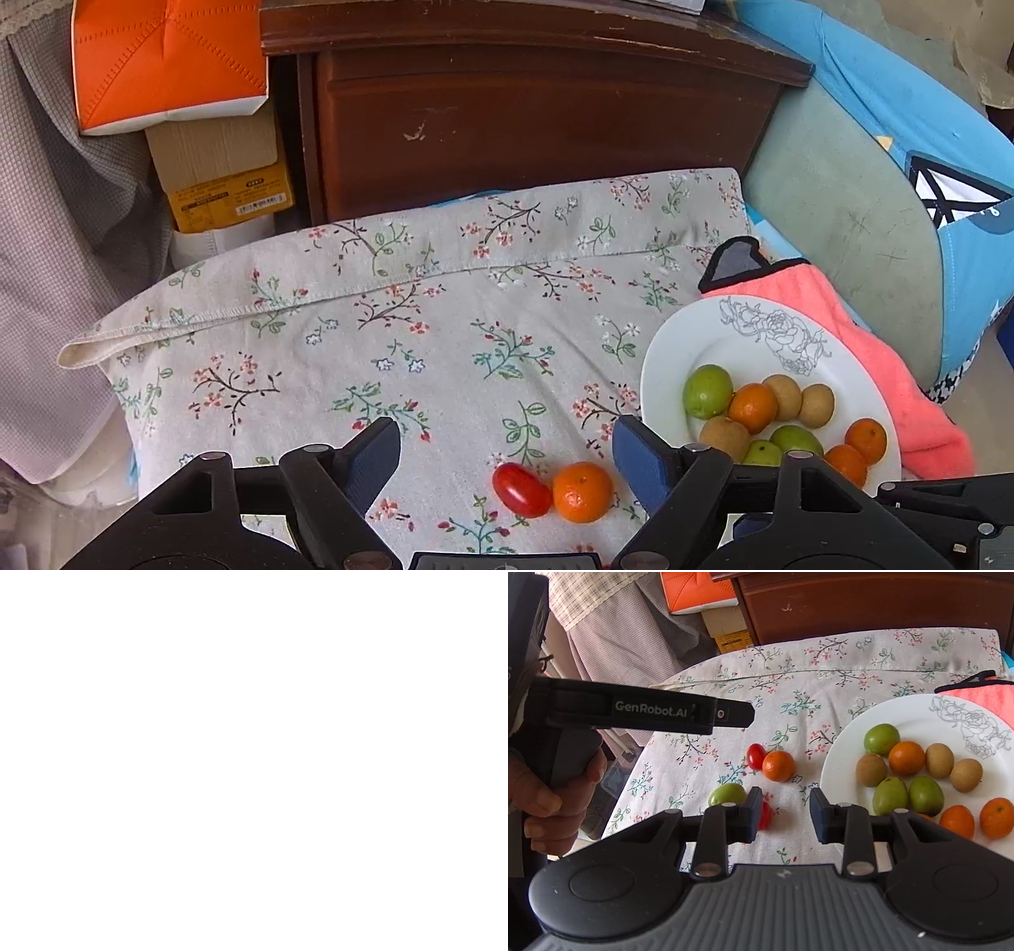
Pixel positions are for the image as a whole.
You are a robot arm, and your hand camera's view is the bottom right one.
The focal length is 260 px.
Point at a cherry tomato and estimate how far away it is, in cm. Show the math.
Location: (755, 755)
Edge pixels: (751, 768), (759, 744)
Size in pixels = √((759 - 751)² + (768 - 744)²) = 25 px
Real size ≈ 2.6 cm
Depth = focal length × real size / size in pixels = 260 × 2.6 / 25 = 27.0 cm
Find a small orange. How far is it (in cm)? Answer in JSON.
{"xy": [778, 765], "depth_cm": 22.9}
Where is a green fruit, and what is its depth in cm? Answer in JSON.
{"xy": [727, 794], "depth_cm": 21.6}
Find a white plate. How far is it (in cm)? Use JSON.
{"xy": [908, 714], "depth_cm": 24.1}
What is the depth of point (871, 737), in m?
0.216
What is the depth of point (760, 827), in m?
0.212
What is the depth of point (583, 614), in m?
0.397
